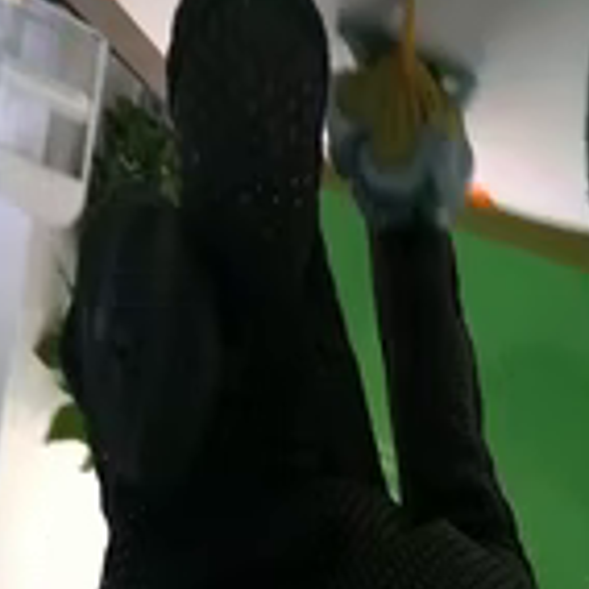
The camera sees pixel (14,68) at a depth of 2.45m.
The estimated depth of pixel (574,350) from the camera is 0.94m.
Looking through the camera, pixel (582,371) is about 0.93m away.
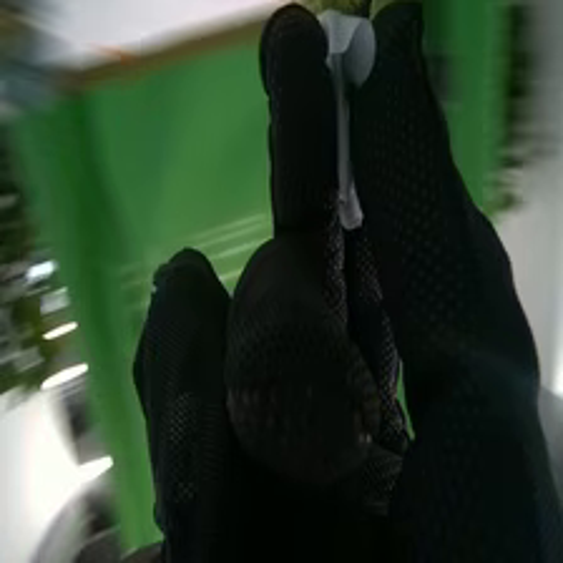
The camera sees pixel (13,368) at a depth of 2.20m.
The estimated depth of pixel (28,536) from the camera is 2.54m.
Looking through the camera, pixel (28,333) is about 2.29m away.
